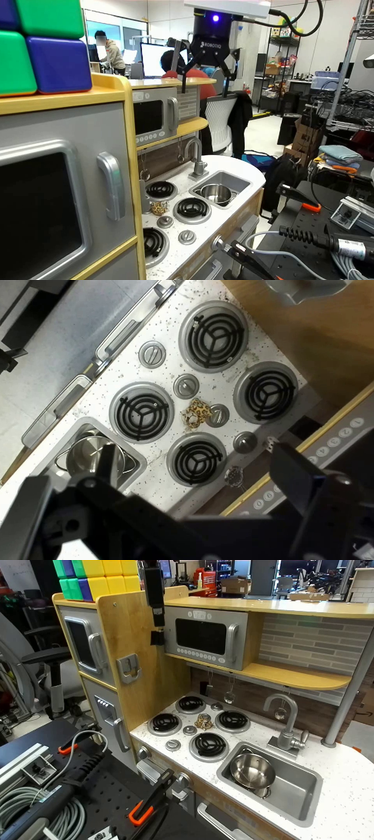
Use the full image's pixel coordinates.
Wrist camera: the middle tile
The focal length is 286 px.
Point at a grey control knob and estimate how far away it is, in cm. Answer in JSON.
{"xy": [220, 416], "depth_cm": 60.2}
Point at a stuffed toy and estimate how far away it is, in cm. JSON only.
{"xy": [195, 413], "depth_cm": 59.8}
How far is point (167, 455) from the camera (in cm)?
63.0
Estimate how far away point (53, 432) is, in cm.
59.2
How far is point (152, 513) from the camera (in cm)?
9.0
